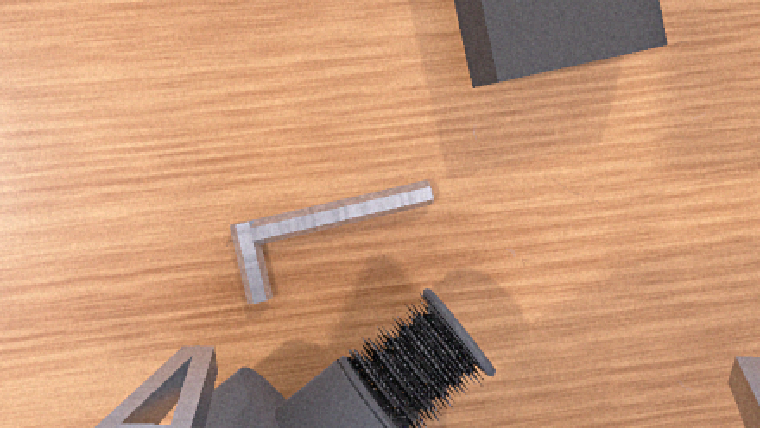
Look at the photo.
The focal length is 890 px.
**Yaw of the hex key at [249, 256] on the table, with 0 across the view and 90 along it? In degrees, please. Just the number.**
12

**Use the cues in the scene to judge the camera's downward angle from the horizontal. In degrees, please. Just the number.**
81

